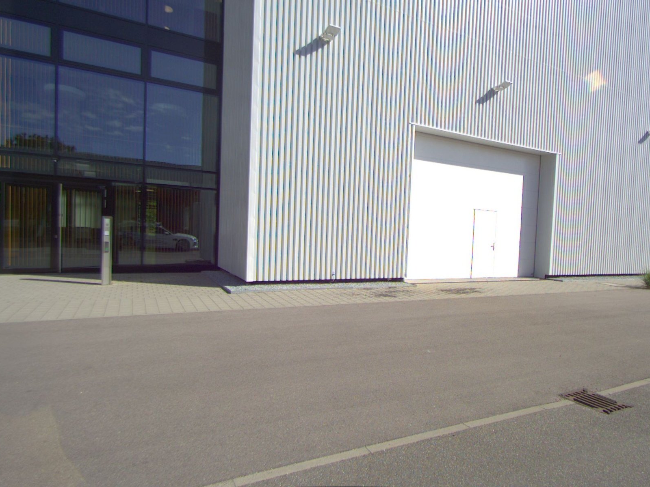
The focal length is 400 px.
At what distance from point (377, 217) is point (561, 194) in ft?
26.6

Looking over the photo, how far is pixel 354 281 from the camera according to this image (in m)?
10.6

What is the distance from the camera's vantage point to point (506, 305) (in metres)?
8.37

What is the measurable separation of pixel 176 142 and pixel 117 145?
1.58 m

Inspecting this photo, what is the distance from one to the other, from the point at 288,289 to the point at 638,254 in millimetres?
16391

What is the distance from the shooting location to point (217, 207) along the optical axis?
1275 centimetres

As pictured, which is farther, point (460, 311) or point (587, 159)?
point (587, 159)

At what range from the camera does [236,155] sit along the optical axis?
34.1 feet

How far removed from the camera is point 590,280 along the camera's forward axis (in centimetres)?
1342

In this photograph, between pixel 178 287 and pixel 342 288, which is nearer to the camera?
pixel 178 287

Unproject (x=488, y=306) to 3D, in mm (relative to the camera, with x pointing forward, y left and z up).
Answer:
(8274, -3454, -1283)

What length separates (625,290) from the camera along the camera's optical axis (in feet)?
37.5

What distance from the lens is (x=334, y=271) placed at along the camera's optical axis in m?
10.5

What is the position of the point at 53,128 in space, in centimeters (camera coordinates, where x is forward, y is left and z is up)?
(1093, 708, 290)

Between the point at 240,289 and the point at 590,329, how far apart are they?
22.3ft

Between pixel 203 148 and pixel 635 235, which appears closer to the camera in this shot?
pixel 203 148

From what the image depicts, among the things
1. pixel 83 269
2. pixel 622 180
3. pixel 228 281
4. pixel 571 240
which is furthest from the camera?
pixel 622 180

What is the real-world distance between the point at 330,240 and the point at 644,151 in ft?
50.7

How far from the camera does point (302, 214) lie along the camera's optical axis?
10014mm

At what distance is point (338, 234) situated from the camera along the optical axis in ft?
34.4

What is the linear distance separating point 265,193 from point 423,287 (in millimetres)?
4598

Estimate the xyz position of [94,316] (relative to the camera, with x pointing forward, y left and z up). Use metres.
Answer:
(6.20, 3.45, -1.05)

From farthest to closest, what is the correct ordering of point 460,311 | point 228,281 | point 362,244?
point 362,244 > point 228,281 > point 460,311
